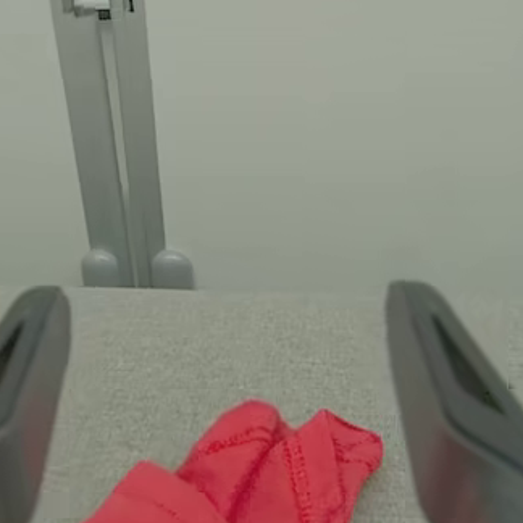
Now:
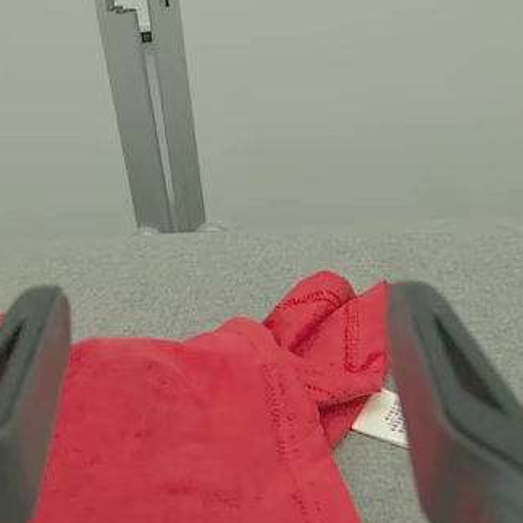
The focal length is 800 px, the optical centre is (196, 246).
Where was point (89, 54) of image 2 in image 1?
[42, 60]
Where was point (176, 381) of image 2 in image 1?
out of view
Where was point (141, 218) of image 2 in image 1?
[94, 241]
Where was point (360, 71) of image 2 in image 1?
[343, 98]
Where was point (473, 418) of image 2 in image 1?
on the gripper
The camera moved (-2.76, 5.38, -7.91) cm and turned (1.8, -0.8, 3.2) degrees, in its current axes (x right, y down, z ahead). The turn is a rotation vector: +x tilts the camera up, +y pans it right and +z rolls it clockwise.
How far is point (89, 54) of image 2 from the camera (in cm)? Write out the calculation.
Same point in image 1: (42, 60)
Lens distortion: small
Without the rotation = (42, 60) rotated by (-1.8, 0.8, -3.2) degrees = (45, 95)
Parallax in x = 45 - 89 = -44 px
Pixels from centre = 45 - 196 = -151 px
Depth = (focal length * move right - pixels from centre * move ahead) / parallax = (800 * (-2.76) - (-151) * (-7.91)) / (-44) = (-2208 - 1194.41) / (-44) = -3402.41 / (-44) = 77.3 cm
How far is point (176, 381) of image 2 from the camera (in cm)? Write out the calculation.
Same point in image 1: out of view, so can't triangulate
Depth by eye ≈ 28.6 cm
